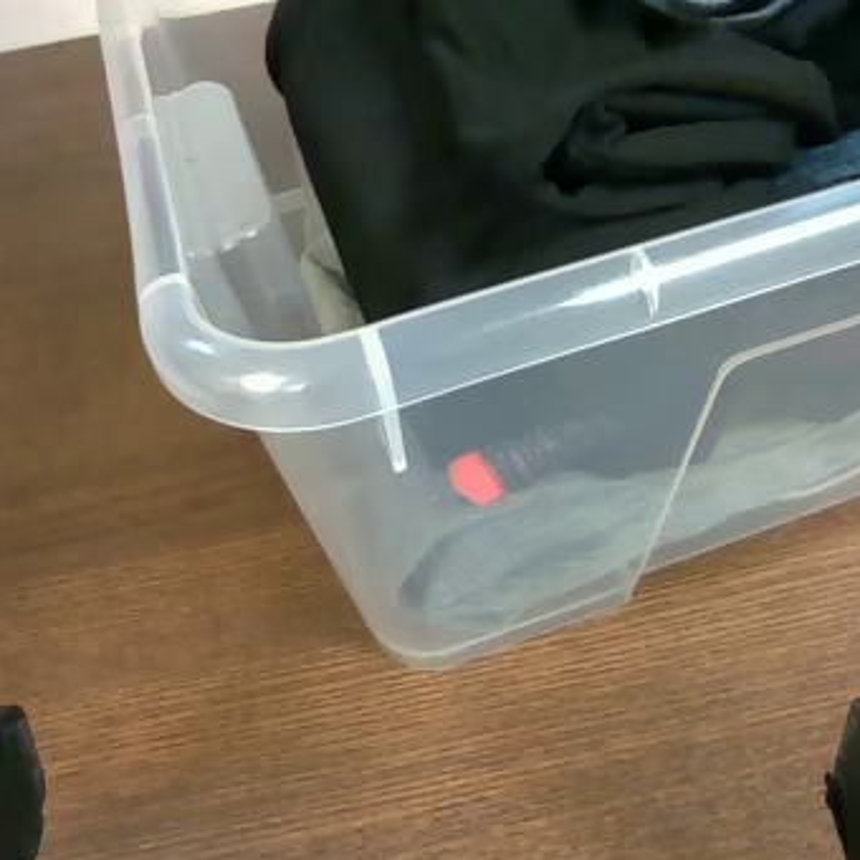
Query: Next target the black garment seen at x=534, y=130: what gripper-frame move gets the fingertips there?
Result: 21 millimeters right, 56 millimeters up and 141 millimeters forward.
